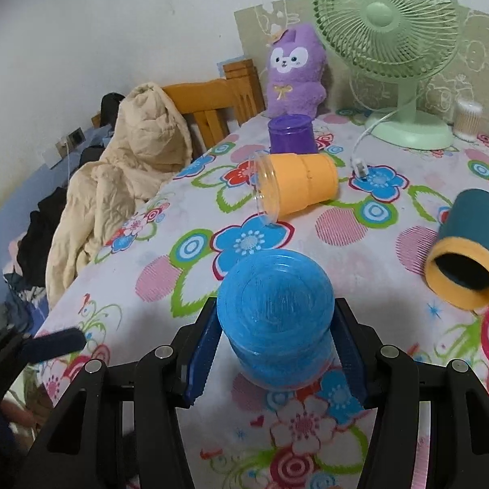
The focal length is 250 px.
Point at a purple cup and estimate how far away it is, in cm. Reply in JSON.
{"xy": [291, 133], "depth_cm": 25.9}
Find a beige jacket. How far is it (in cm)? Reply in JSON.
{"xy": [125, 179], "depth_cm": 55.1}
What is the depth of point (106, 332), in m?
0.200
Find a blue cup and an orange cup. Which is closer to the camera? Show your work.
Blue cup: pixel (276, 319), depth ≈ 10.2 cm
Orange cup: pixel (299, 187), depth ≈ 23.1 cm
Comparison: 10.2 < 23.1
Closer: blue cup
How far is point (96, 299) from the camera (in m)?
0.233
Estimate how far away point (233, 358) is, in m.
0.171
